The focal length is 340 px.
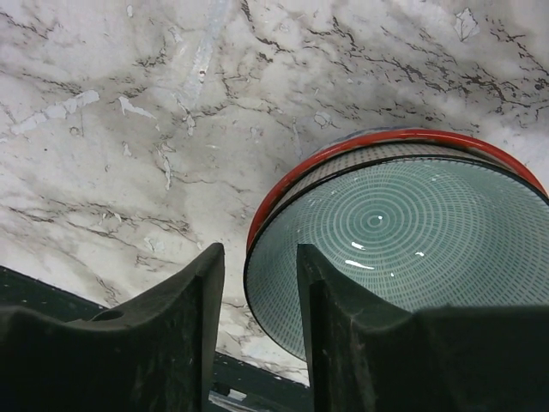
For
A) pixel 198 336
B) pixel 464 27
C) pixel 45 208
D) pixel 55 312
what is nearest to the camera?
pixel 198 336

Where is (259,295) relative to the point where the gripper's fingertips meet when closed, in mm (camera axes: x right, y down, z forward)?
(0, 17, -15)

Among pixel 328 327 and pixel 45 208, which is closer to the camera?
pixel 328 327

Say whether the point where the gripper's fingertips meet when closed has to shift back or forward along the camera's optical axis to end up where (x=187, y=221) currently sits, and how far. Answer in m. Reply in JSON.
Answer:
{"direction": "forward", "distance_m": 0.062}

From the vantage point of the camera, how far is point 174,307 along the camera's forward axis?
0.080 meters

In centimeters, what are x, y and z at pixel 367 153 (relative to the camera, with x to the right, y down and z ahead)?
(2.7, -1.6, 10.1)

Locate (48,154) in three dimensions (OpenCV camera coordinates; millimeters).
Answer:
(-134, -31, 197)

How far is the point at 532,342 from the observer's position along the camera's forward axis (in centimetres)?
3.2

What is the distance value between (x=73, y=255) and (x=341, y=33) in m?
0.229

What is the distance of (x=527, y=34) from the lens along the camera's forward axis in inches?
5.28

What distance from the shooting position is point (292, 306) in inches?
5.81

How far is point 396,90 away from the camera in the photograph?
15.2 cm

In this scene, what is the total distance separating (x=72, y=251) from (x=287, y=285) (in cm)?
17.9

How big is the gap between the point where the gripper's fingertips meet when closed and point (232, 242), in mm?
69

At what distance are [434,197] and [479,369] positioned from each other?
124mm

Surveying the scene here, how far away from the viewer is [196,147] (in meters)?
0.182

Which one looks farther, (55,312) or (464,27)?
(55,312)

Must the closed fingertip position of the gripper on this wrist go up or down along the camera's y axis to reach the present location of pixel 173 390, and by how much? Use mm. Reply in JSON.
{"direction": "down", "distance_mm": 21}

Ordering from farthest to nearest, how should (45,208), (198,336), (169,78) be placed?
(45,208) → (169,78) → (198,336)

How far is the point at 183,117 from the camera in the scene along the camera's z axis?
0.173m

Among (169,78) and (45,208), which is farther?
(45,208)

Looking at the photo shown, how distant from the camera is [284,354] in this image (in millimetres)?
273

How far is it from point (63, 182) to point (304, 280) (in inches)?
6.72

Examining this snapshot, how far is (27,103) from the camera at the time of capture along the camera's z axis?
0.181 metres

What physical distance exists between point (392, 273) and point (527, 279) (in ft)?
0.185

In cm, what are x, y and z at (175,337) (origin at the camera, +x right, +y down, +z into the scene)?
(-2.2, 2.8, 7.3)

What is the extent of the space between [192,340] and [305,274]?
0.044 metres
